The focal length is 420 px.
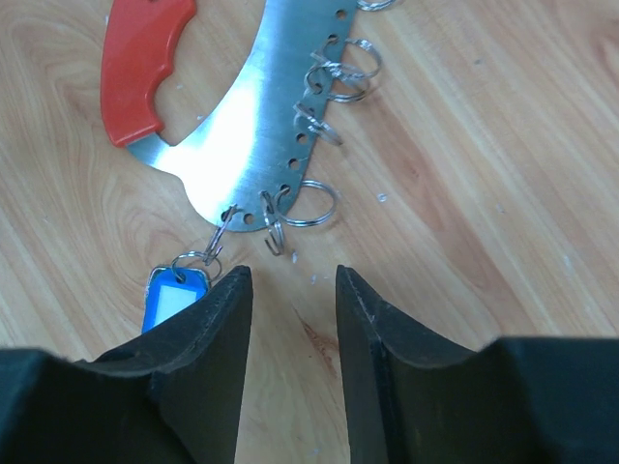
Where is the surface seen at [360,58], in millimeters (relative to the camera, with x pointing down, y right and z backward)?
(-67, 19, -161)

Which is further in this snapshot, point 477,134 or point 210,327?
point 477,134

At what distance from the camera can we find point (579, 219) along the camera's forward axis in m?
0.161

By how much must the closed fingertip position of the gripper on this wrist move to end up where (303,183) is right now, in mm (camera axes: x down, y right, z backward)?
(-36, 9, -9)

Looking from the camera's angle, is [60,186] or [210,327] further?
[60,186]

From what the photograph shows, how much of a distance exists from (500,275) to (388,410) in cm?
11.3

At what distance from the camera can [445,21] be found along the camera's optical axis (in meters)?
0.162

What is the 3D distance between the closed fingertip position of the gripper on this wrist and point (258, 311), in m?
0.017

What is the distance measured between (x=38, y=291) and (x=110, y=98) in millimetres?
79

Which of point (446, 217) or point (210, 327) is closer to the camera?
point (210, 327)

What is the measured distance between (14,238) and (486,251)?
181 millimetres

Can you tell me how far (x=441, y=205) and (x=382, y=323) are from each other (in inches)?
3.14

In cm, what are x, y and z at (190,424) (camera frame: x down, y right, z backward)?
(3.1, -1.9, -6.7)

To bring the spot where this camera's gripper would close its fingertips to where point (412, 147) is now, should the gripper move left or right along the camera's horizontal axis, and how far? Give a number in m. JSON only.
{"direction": "right", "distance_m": 0.051}

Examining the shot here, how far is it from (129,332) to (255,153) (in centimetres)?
8.3

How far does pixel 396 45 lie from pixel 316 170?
0.058 metres

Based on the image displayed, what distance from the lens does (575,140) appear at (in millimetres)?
162

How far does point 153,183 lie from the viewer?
157 millimetres

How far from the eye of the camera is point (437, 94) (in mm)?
161

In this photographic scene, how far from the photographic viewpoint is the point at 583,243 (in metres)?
0.161

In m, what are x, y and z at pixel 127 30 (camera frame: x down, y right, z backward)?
(-0.077, -0.070, -0.155)

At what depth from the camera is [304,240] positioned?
0.518ft

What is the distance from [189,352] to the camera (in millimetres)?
77

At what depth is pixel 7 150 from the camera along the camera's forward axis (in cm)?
15.6

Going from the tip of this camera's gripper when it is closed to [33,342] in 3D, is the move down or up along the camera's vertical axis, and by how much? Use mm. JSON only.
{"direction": "down", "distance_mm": 25}
